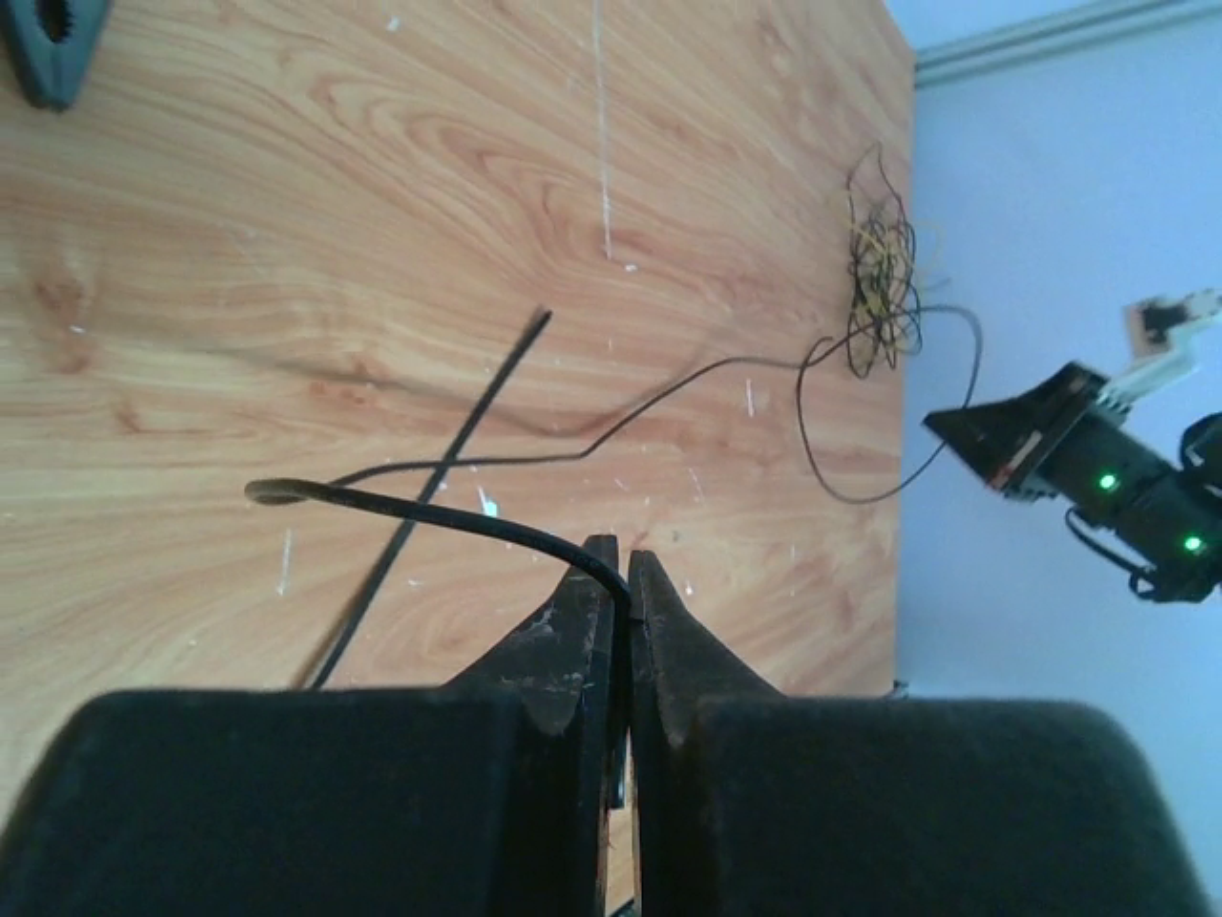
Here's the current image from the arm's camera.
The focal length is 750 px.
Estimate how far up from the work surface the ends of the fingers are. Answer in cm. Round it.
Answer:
15
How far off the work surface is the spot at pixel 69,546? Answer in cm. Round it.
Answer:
0
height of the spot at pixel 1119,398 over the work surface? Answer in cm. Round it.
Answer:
21
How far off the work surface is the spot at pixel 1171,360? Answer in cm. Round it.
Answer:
24
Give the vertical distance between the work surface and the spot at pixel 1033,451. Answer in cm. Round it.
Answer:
17
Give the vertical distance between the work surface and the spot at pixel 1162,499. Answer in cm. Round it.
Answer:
24
